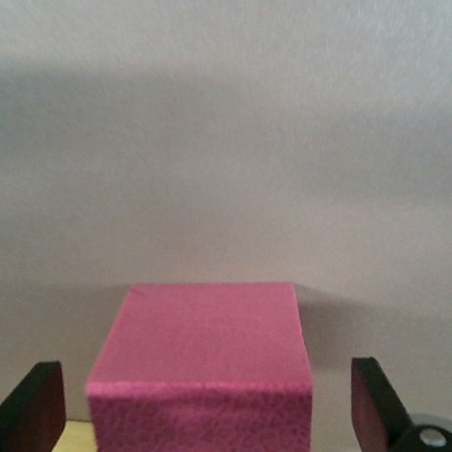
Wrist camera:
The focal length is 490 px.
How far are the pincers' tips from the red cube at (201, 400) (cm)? 4.5
